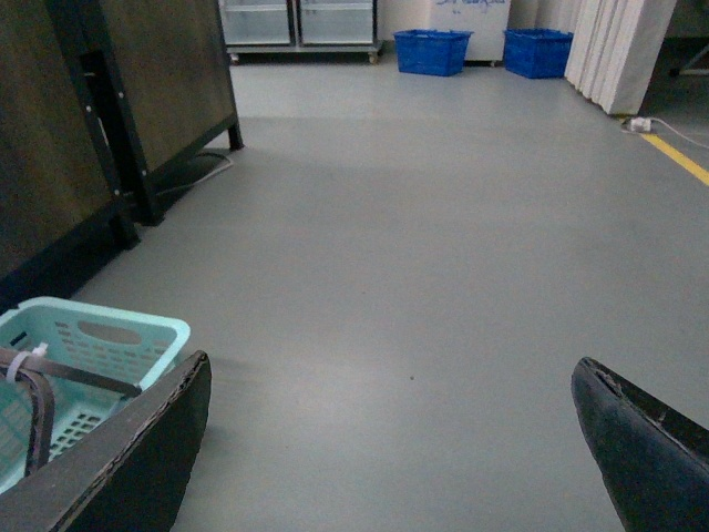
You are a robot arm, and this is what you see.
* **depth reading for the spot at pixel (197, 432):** 3.6 inches
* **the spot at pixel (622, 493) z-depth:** 3.3 inches
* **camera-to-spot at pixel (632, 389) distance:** 3.4 inches
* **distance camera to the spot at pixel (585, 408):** 3.7 inches
